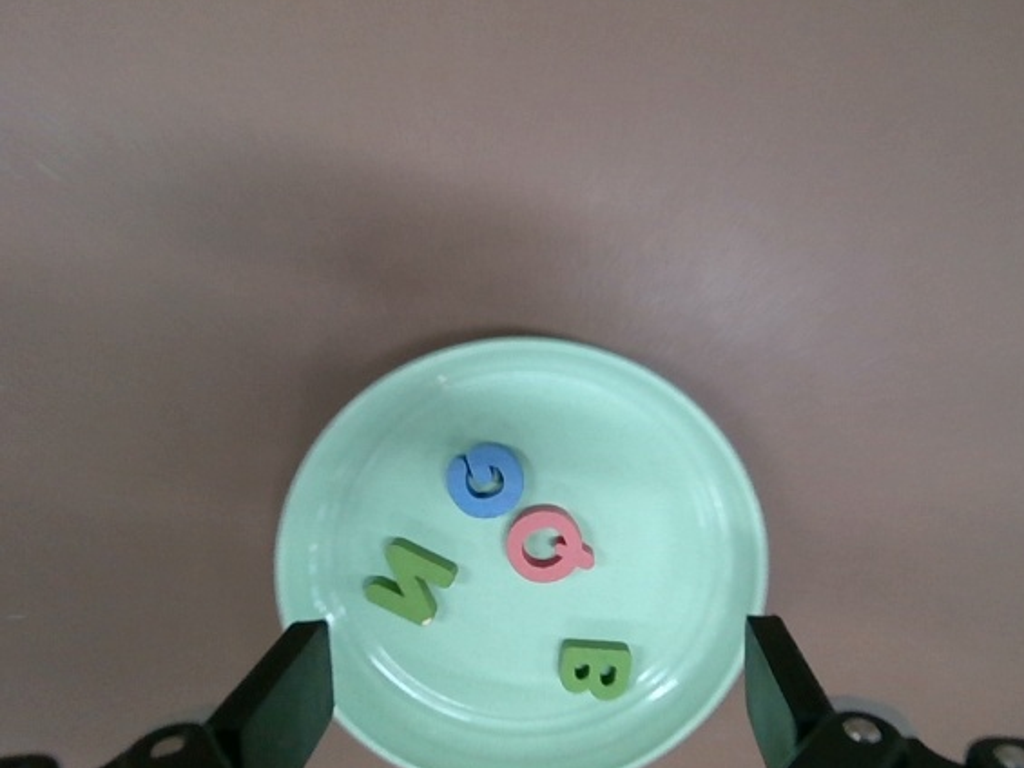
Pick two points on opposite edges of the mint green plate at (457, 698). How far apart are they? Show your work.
True size ~ 19.6 cm
Edge pixels: (409, 364), (639, 765)
Apparent size = sqrt((639 - 409)**2 + (765 - 364)**2) = 462 px
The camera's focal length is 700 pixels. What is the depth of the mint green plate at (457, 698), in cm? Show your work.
Depth = focal length * true size / apparent size = 700 * 19.6 / 462 = 29.7 cm
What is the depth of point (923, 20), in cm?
28.3
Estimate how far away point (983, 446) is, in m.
0.312
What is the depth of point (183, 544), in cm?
30.1
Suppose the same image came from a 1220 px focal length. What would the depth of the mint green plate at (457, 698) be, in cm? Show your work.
Depth = focal length * true size / apparent size = 1220 * 19.6 / 462 = 51.8 cm
